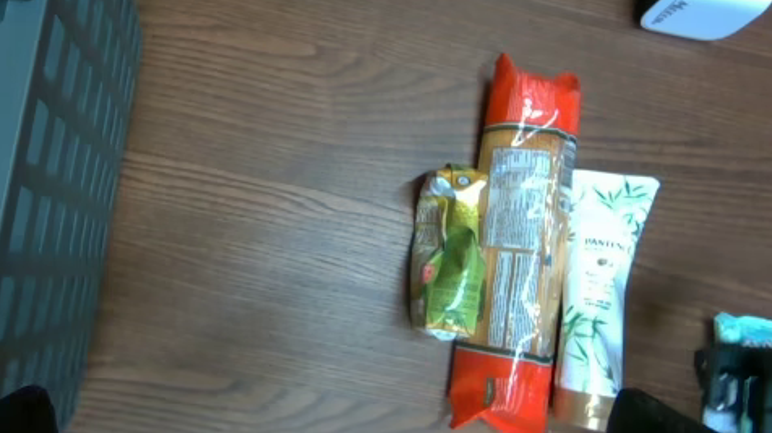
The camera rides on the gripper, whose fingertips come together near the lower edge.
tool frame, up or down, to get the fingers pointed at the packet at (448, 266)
down
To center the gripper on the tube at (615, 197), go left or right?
right
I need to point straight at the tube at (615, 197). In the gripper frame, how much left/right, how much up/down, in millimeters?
right 245; down 97
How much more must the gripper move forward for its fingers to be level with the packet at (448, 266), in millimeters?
269
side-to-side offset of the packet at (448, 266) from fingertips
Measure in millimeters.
right 92
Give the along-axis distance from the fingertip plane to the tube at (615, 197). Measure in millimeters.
338
